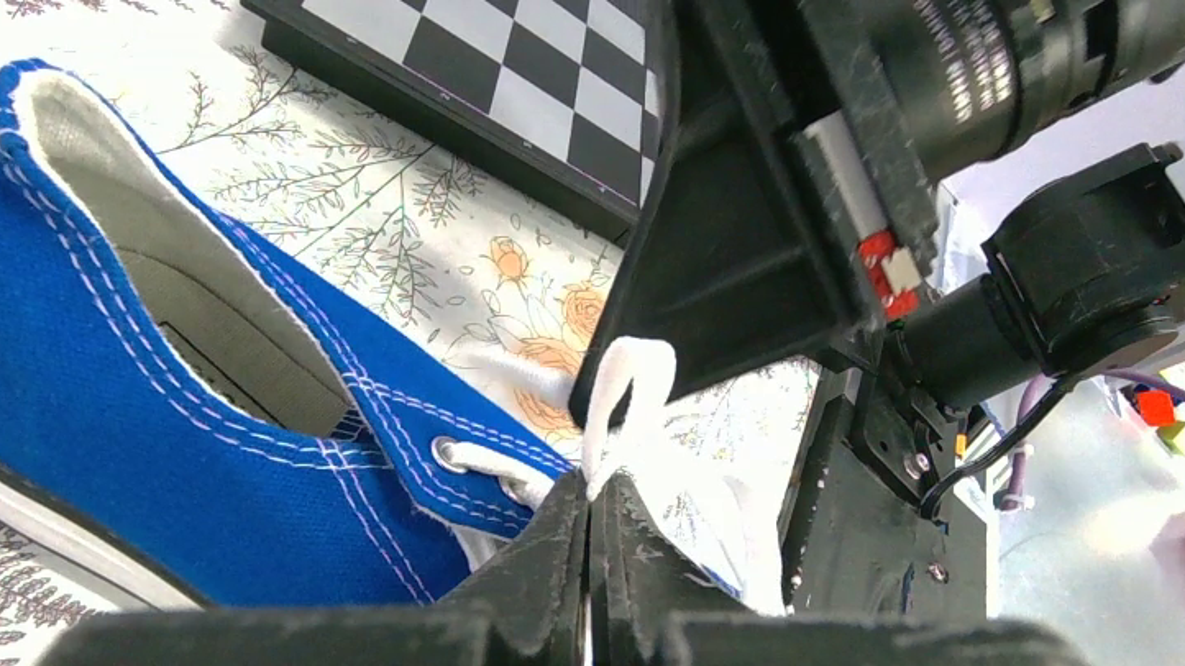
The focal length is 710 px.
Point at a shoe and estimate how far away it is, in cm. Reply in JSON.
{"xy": [178, 410], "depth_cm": 12.3}
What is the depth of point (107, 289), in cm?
12.1
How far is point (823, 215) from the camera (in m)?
0.166
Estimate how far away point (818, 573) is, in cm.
29.4
